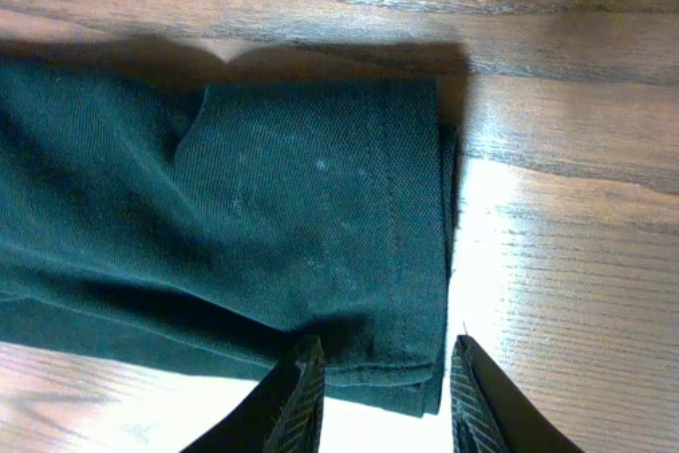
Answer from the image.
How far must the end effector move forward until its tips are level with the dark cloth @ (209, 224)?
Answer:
That'd be 61 mm.
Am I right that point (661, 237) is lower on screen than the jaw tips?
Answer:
No.
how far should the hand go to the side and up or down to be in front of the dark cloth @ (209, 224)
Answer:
I'd say 62 mm to the left and 5 mm up.
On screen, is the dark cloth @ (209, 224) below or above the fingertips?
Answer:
In the 2D image, the dark cloth @ (209, 224) is above the fingertips.
